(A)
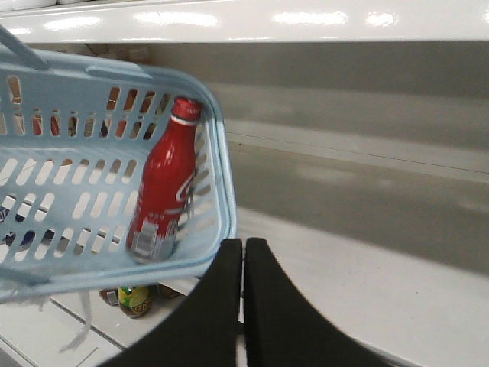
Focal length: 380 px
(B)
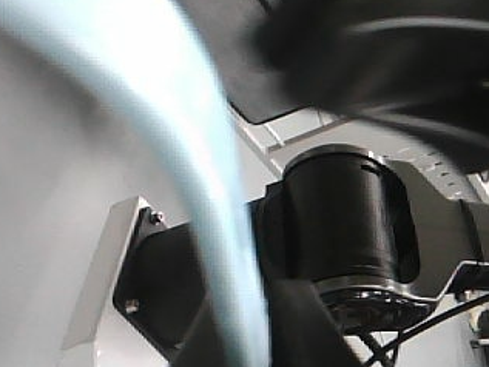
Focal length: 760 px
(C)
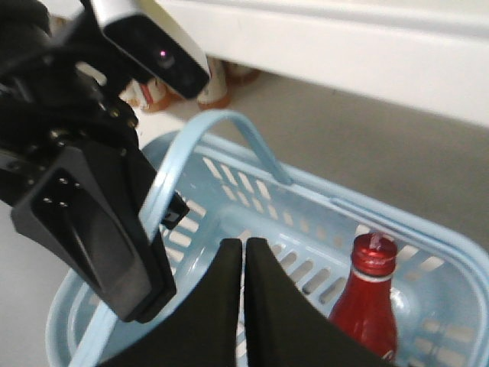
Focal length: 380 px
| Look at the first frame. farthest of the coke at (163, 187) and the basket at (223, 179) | The coke. |
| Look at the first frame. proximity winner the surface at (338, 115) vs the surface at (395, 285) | The surface at (395, 285). |
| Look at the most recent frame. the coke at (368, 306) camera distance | 0.254m. |
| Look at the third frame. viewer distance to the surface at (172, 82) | 0.217m. |
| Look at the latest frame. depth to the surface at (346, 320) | 0.266m. |
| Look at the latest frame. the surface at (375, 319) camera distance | 0.255m. |
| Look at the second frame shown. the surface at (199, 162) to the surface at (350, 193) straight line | 0.350m. |
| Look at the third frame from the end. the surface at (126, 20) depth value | 0.319m. |
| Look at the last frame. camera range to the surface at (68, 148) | 0.164m. |
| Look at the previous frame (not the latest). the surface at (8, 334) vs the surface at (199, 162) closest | The surface at (199, 162). |
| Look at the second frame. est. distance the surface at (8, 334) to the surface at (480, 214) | 1.180m. |
